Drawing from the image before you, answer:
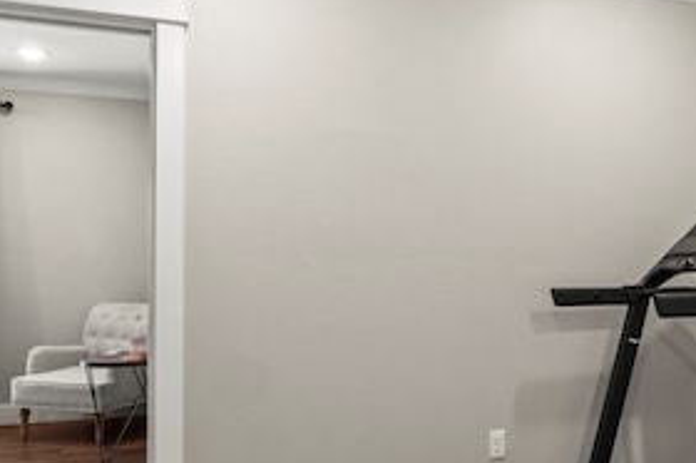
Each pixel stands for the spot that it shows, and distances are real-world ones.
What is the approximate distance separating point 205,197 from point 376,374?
934 mm

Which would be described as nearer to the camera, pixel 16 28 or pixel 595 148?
pixel 595 148

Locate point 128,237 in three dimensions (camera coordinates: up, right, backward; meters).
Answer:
(-0.07, -1.70, -6.40)

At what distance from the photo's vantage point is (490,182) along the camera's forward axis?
3.14 metres

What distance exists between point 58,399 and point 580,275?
12.2 feet

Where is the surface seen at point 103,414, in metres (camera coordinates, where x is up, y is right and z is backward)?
(-1.21, -1.56, -5.18)

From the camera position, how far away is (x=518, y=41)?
320 cm

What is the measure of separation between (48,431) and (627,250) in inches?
174

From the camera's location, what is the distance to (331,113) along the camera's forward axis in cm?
301

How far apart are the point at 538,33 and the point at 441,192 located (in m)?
0.84

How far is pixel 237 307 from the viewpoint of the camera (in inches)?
114

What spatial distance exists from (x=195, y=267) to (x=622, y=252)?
184 cm

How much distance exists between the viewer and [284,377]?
291 centimetres

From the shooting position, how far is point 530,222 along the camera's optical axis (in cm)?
317

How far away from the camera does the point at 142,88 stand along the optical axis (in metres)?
6.40

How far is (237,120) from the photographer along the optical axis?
9.61 feet

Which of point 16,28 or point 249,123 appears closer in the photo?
point 249,123

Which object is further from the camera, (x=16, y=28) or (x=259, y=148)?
(x=16, y=28)

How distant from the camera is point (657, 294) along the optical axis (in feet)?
8.54

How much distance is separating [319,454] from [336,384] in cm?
28

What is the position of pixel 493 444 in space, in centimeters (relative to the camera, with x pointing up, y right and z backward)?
(-90, 62, -307)
